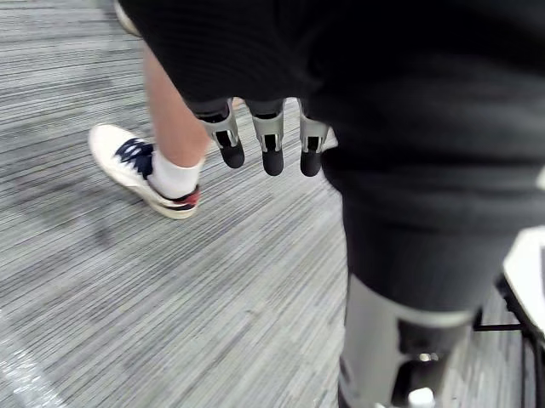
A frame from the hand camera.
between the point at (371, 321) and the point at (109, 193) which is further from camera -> Looks like the point at (109, 193).
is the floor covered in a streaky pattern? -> yes, it is
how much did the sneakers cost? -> can't tell the price from a photo.
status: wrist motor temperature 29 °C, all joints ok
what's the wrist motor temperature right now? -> 29 °C
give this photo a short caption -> robot hand above a grey floor beside someone's foot
